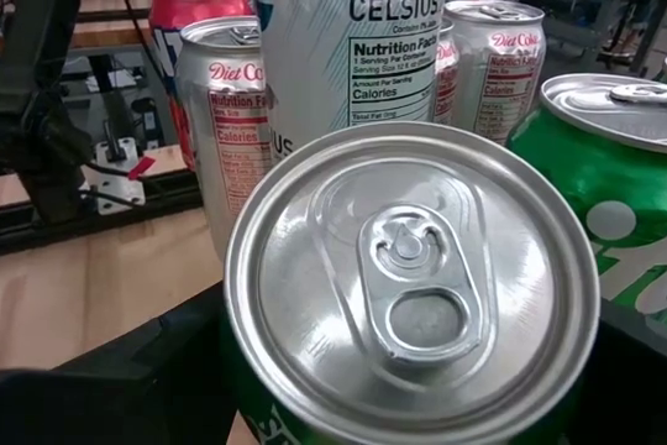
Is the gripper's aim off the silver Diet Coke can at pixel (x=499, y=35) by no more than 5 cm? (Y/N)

N

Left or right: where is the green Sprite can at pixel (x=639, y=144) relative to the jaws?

right

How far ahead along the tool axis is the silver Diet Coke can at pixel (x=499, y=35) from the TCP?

approx. 12.7 cm

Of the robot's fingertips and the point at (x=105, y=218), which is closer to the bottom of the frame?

the robot's fingertips

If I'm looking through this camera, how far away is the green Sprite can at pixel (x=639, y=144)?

approx. 9.6 cm

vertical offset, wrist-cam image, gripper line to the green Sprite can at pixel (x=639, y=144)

3.9 cm up

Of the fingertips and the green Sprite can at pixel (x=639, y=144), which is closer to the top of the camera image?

the green Sprite can at pixel (x=639, y=144)

